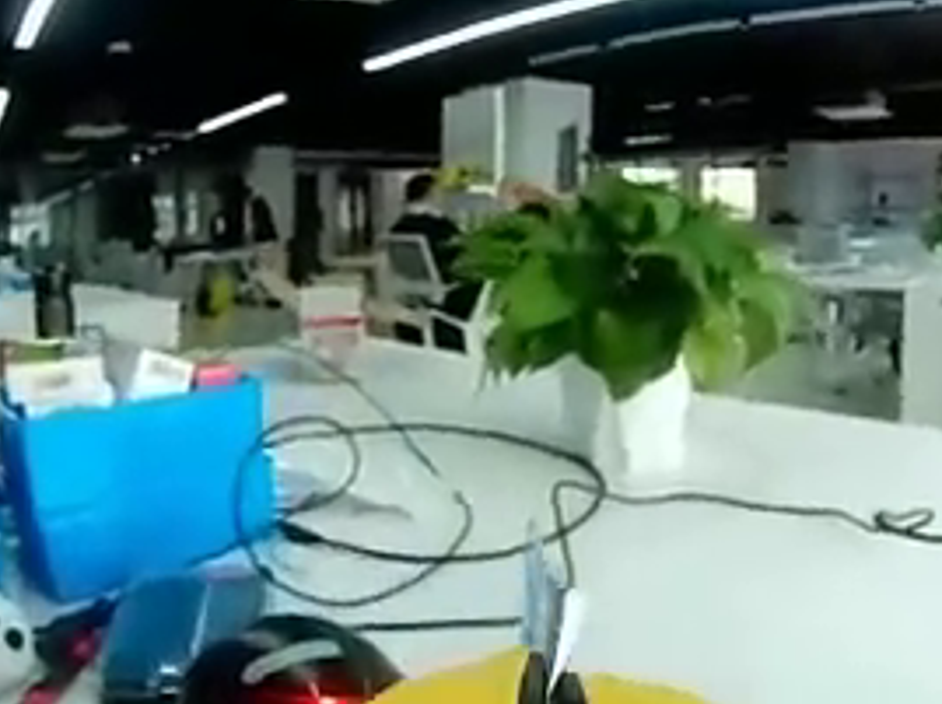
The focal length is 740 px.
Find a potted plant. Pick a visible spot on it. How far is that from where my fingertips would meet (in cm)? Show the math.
Where the fingertips would meet: pixel (645, 607), depth ≈ 12.8 cm
Potted plant: pixel (632, 288), depth ≈ 70.7 cm
Ahead = object depth - fingertip depth = 70.7 - 12.8 = 57.9 cm
Right of the fingertips ≈ 3.5 cm
Down from the fingertips ≈ -7.0 cm
Distance = sqrt(ahead^2 + right^2 + down^2) = sqrt(57.9^2 + 3.5^2 + (-7.0)^2) = 58.4 cm
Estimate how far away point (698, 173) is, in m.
5.458
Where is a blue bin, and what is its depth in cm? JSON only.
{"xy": [117, 488], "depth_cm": 46.8}
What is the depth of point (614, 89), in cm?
566.7
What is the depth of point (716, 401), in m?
1.039
